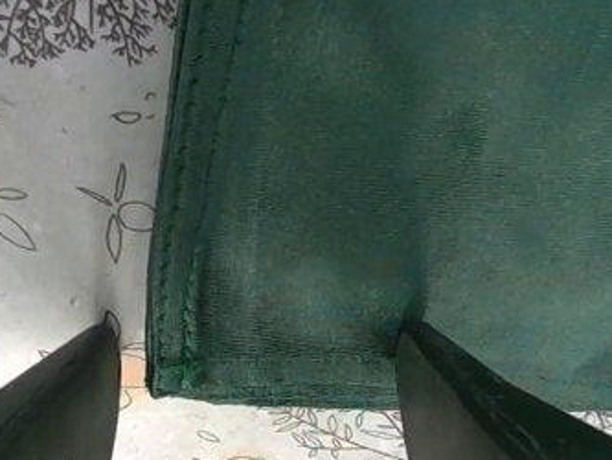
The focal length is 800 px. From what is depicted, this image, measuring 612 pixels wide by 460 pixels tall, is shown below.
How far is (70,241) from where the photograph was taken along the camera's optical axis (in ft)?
0.425

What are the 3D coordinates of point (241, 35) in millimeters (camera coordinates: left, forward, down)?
(9, 104, -25)

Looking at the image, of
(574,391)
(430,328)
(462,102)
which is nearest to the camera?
(462,102)

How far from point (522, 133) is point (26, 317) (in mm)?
91

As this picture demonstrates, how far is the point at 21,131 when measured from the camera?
0.374 ft

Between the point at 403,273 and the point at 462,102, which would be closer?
the point at 462,102

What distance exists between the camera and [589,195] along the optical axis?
129mm

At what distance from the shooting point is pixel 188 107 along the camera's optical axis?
110mm

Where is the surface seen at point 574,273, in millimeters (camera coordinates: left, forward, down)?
(-47, 141, 8)

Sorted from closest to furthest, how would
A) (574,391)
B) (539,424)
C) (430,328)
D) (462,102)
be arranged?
(539,424), (462,102), (430,328), (574,391)

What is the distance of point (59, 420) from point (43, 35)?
0.167 feet

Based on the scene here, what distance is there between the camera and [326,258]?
0.442 ft

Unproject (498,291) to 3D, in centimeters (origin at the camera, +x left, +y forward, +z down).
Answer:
(-3.4, 14.4, 1.1)

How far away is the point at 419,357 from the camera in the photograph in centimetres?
12.8

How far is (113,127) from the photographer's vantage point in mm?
115

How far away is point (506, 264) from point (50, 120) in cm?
7.9

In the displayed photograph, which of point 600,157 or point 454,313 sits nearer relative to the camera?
point 600,157

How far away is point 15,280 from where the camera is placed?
5.32 inches

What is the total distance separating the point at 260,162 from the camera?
119 millimetres

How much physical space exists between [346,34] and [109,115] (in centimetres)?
3.6
